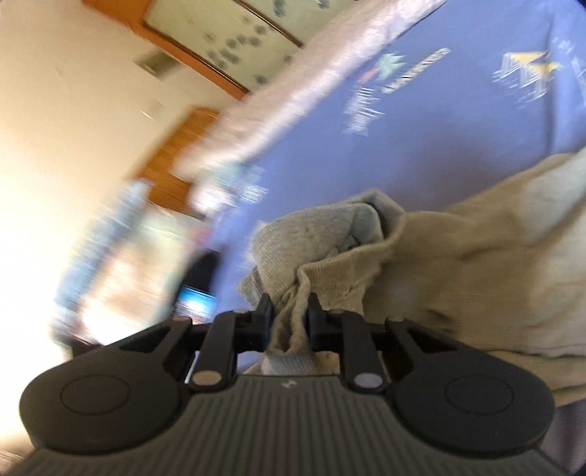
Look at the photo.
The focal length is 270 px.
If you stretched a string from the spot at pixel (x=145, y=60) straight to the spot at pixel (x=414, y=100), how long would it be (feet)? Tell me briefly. ~7 ft
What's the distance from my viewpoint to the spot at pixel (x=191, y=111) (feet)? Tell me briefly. I'd say 6 ft.
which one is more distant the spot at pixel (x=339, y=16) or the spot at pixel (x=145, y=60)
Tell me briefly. That's the spot at pixel (x=145, y=60).
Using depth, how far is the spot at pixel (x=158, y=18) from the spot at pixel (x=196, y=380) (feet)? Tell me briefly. About 9 ft, straight-line.
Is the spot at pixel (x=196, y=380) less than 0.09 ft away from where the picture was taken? no
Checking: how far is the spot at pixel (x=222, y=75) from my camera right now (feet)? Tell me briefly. Looks like 7 ft.
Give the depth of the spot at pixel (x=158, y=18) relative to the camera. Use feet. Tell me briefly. 5 ft, roughly.
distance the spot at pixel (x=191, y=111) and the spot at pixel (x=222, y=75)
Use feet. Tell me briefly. It comes to 2 ft.
